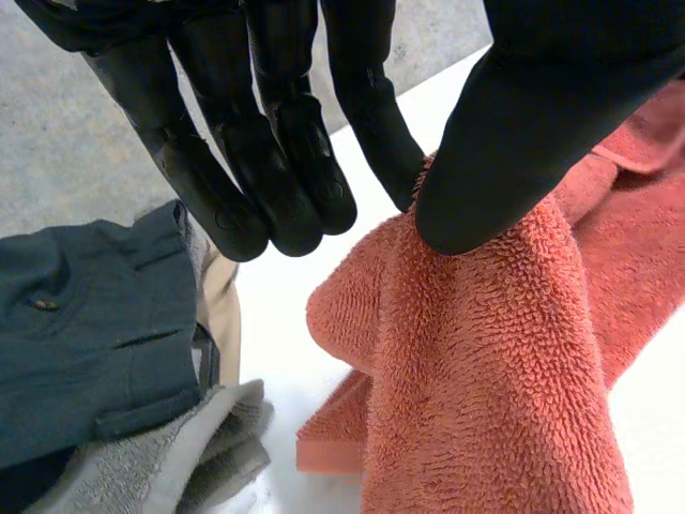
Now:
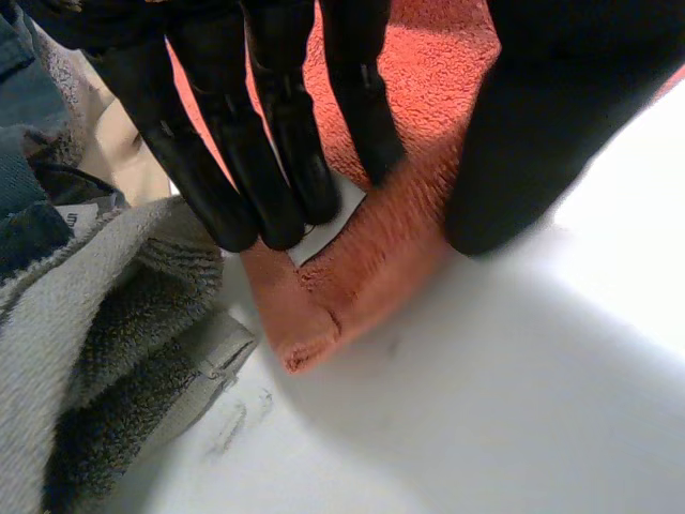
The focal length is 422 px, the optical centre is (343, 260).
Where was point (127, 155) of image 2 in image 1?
[219, 301]
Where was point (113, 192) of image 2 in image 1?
[209, 337]
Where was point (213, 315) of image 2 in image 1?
[251, 440]
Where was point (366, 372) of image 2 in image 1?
[316, 495]
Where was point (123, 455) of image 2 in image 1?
[193, 506]
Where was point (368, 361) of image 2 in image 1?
[318, 490]
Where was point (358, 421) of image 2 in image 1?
out of view
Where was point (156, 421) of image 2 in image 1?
[212, 492]
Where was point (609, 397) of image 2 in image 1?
out of view
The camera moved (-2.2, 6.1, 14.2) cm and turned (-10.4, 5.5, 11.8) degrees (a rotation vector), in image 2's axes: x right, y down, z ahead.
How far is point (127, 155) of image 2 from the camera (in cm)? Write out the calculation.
Same point in image 1: (219, 301)
Lens distortion: small
Without the rotation = (219, 301) rotated by (10.4, -5.5, -11.8) degrees = (178, 254)
Disparity in y = 254 − 155 = 99 px
Pixels from centre = 254 − 260 = -6 px
Depth = (focal length × move down − pixels from centre × move ahead) ÷ disparity = (422 × 6.1 − (-6) × 14.2) ÷ 99 = (2574.2 − (-85.2)) ÷ 99 = 2659.4 ÷ 99 = 26.9 cm
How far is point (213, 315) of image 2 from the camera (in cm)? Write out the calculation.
Same point in image 1: (251, 440)
Lens distortion: small
Without the rotation = (251, 440) rotated by (10.4, -5.5, -11.8) degrees = (245, 376)
Disparity in y = 376 − 315 = 61 px
Pixels from centre = 376 − 260 = 116 px
Depth = (focal length × move down − pixels from centre × move ahead) ÷ disparity = (422 × 6.1 − 116 × 14.2) ÷ 61 = (2574.2 − 1647.2) ÷ 61 = 927 ÷ 61 = 15.2 cm
